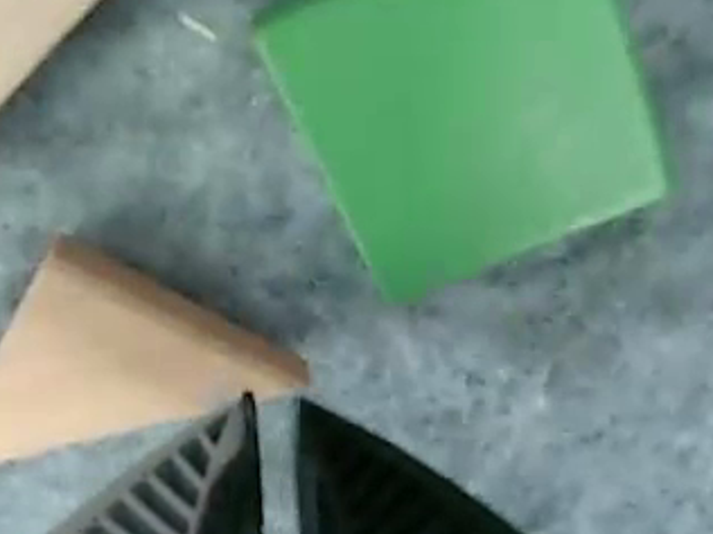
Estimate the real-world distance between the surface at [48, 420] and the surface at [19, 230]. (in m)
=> about 0.025 m
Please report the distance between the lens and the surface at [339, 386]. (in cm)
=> about 13.0 cm
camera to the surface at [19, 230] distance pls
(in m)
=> about 0.114 m
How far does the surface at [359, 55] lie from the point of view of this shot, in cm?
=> about 9.9 cm
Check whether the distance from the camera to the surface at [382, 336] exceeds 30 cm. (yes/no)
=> no
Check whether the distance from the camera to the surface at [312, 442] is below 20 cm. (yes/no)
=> yes
